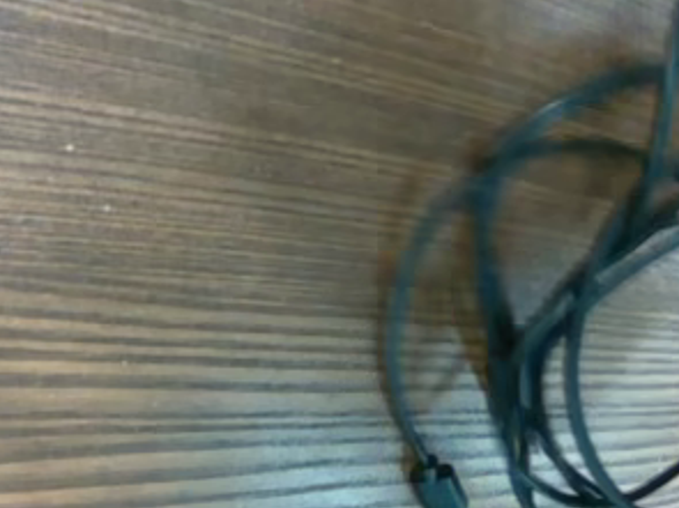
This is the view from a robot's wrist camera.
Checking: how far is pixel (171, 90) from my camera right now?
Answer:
0.168m
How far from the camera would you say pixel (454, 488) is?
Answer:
0.241m
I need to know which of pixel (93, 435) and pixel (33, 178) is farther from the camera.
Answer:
pixel (93, 435)
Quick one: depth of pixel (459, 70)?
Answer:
0.198m
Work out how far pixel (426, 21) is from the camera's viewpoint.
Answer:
0.189m
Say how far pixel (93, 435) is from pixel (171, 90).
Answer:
0.087m
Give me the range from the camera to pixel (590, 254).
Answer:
0.242m
